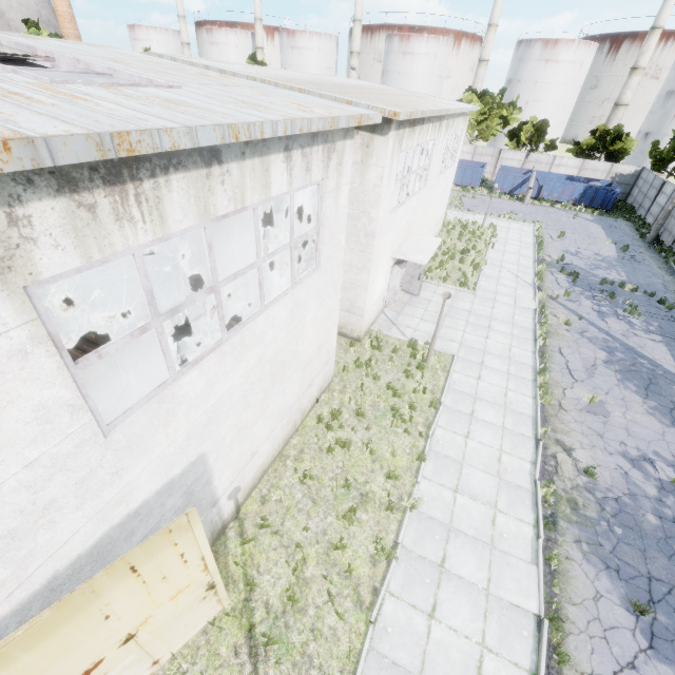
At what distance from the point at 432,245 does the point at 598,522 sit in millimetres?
11442

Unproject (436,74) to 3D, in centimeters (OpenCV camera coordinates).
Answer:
(1949, -5200, 6669)

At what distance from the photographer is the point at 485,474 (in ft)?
31.5

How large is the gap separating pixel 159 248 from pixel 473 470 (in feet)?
42.0

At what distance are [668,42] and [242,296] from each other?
11590 cm

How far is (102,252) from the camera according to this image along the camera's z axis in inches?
134

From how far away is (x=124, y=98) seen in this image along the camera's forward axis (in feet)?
13.1

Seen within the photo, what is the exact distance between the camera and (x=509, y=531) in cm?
840

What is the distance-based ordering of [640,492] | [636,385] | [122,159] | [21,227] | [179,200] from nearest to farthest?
[21,227]
[122,159]
[179,200]
[640,492]
[636,385]

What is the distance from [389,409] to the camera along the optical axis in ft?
37.1

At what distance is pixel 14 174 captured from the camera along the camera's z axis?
2.60 m

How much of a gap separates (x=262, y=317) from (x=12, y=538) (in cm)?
433

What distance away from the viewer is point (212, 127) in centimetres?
363

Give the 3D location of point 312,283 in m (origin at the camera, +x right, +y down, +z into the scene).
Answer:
(-0.59, -1.30, 8.10)

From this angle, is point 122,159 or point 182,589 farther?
point 182,589

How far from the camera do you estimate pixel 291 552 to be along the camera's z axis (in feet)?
25.2

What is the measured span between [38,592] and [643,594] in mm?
11238

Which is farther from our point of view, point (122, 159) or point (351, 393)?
point (351, 393)

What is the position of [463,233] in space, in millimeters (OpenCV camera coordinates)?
(9540, -7864, 25547)

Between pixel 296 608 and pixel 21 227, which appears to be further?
pixel 296 608

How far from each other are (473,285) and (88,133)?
63.2ft

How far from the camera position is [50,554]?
12.8ft

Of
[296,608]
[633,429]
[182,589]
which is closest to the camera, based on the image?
[182,589]
